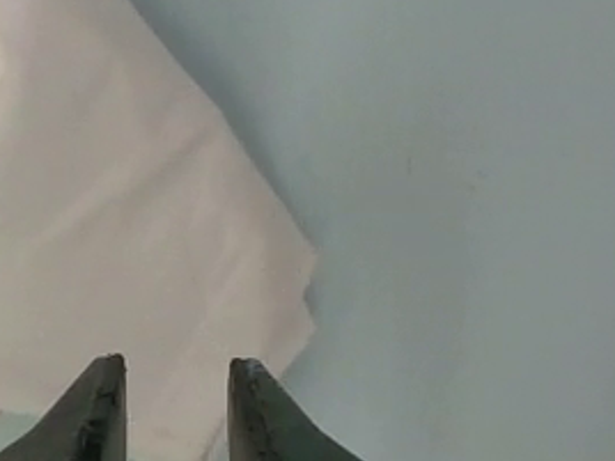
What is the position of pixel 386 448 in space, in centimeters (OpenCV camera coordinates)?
(2.3, 6.5, 26.8)

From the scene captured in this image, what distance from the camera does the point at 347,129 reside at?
0.28 meters

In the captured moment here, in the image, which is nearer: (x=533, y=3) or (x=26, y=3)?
(x=26, y=3)

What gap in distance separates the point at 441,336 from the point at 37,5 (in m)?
0.15

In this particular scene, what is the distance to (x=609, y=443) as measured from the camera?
10.50 inches

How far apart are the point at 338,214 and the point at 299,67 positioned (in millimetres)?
47

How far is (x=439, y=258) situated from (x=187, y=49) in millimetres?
102

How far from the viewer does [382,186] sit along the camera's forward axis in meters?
0.28

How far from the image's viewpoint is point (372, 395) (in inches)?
10.65

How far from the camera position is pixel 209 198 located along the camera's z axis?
273 millimetres

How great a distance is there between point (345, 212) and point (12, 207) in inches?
3.90

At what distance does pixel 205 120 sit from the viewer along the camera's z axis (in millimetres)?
265

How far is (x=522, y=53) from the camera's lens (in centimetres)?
28.2

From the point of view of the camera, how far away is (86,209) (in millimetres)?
256

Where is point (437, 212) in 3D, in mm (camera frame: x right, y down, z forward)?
(38, -5, 277)

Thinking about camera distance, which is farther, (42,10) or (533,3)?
(533,3)

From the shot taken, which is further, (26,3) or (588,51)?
(588,51)

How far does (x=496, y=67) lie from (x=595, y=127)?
0.110ft

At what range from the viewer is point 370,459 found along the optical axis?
0.880 ft

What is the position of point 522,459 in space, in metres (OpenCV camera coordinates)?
(0.061, 0.067, 0.267)

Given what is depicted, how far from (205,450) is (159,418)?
0.02 meters
